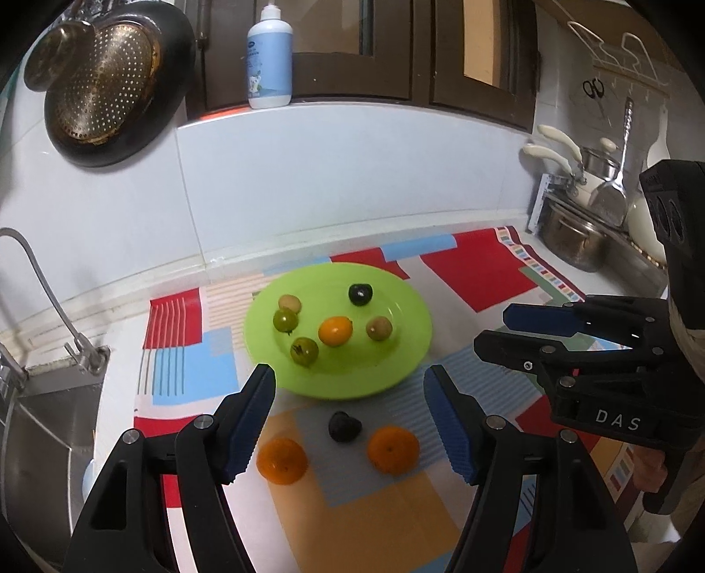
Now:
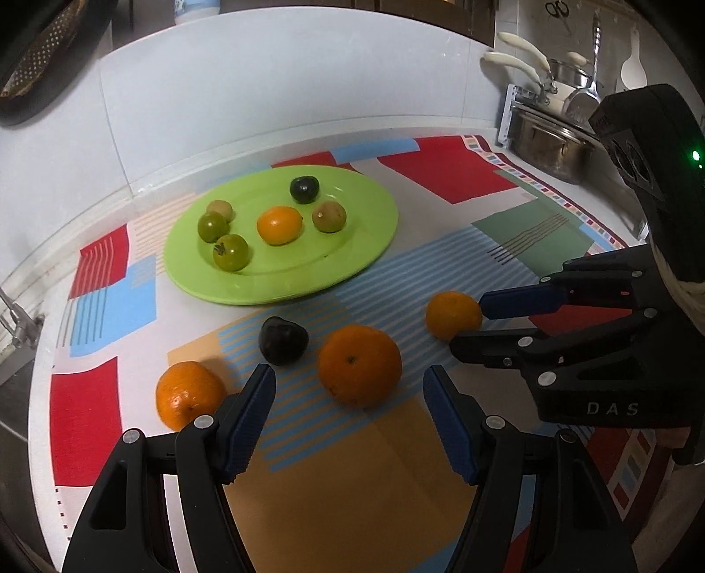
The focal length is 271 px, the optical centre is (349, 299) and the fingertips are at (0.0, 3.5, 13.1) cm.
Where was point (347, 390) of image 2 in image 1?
[385, 465]
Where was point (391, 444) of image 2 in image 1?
[406, 498]
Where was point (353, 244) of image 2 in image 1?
[397, 354]
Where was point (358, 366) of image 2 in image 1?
[395, 453]
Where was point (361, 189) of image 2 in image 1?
[404, 298]
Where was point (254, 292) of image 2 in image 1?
[323, 388]
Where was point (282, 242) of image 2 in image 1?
[342, 346]
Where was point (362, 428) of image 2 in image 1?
[388, 487]
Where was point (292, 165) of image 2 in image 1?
[349, 262]
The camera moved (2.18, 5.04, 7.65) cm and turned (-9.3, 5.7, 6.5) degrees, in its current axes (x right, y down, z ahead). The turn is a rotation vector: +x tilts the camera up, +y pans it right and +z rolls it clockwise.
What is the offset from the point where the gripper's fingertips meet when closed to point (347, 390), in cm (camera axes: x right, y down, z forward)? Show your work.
In image 1: (385, 465)
Lens distortion: too large to triangulate
Depth by eye ≈ 11.6 cm
Right of the camera ≈ -0.1 cm
Down from the camera ≈ 4.1 cm
From the fingertips = (right, down, depth) - fingertips = (-0.1, 4.1, 11.6) - (0.0, 3.5, 13.1) = (-0.1, 0.6, -1.5) cm
Between the fingers? yes
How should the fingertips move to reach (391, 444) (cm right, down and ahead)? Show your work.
In image 1: (406, 498)
Lens distortion: too large to triangulate
Depth by eye ≈ 12.0 cm
Right of the camera ≈ 2.1 cm
Down from the camera ≈ 7.3 cm
From the fingertips = (right, down, depth) - fingertips = (2.1, 7.3, 12.0) - (0.0, 3.5, 13.1) = (2.1, 3.8, -1.1) cm
Between the fingers? no
